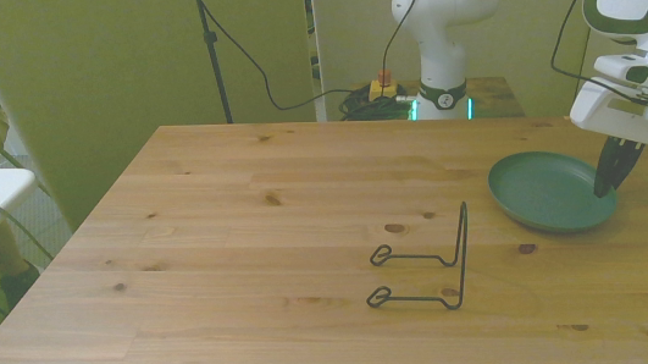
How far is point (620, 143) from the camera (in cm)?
70.2
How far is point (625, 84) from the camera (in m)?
0.65
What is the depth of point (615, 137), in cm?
69.7
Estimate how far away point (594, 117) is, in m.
0.67
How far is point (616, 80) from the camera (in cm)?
64.2
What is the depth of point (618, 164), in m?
0.71
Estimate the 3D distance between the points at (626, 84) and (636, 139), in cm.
9.7
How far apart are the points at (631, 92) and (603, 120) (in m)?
0.05
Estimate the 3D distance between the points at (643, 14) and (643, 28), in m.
0.02
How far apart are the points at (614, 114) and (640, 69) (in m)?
0.07
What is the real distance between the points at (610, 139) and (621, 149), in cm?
2.2
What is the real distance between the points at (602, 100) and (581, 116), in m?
0.03
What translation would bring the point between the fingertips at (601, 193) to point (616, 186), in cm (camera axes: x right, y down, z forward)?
1.7, -1.2, -1.5
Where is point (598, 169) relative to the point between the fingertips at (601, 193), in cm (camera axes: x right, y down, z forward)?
-0.9, -3.9, -1.0
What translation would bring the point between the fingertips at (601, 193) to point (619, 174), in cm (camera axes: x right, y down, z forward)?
1.7, -3.2, -2.3
